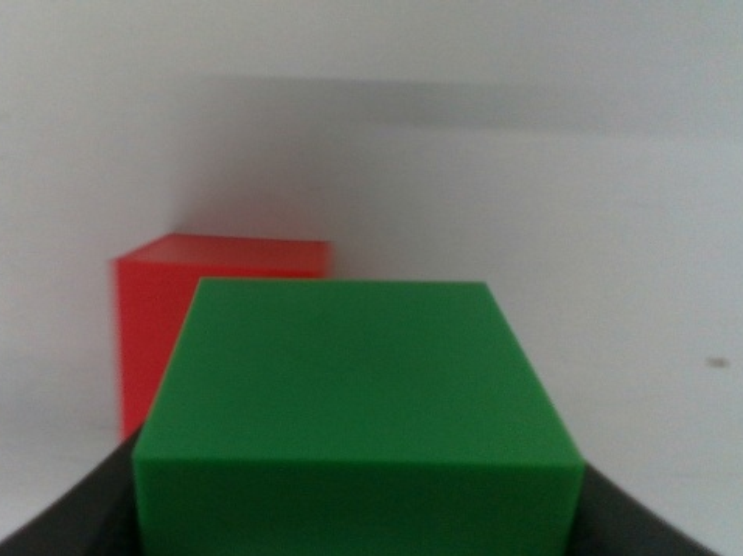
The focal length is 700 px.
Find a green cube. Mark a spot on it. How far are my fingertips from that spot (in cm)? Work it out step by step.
Where the fingertips would meet: at (333, 472), depth: about 11.9 cm
Green cube: at (355, 407), depth: about 8.6 cm
Ahead = object depth - fingertip depth = 8.6 - 11.9 = -3.3 cm
Right of the fingertips: about 0.1 cm
Down from the fingertips: about -1.7 cm
Straight-line distance = sqrt(ahead^2 + right^2 + down^2) = sqrt((-3.3)^2 + 0.1^2 + (-1.7)^2) = 3.7 cm
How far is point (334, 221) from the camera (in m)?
0.205
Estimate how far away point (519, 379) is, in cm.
9.5
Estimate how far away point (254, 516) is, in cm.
7.9
